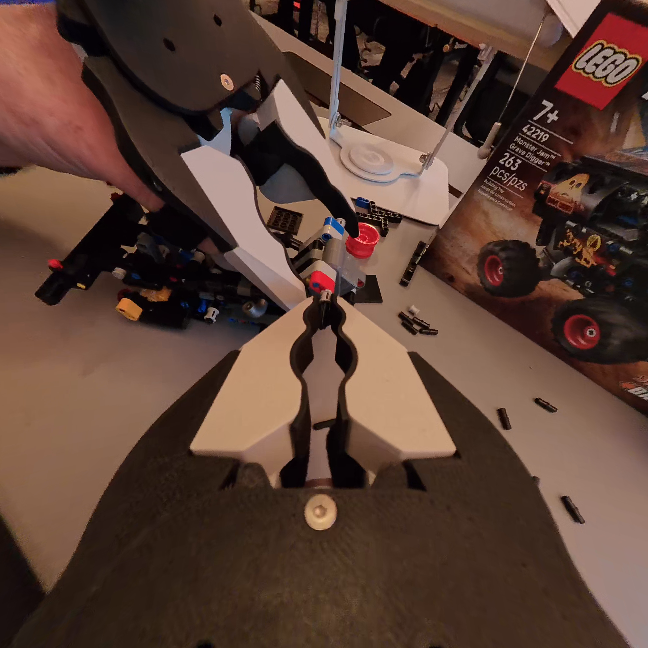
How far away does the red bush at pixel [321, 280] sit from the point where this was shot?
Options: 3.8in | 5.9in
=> 5.9in
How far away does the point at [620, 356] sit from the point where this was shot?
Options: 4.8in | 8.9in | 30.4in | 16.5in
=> 8.9in
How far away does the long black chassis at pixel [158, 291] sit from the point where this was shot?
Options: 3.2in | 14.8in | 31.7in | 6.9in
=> 6.9in
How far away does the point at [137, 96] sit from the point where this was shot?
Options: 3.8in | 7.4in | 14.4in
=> 3.8in
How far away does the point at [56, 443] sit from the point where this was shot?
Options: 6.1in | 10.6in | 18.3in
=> 6.1in
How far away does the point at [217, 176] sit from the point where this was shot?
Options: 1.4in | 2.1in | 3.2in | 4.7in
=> 4.7in
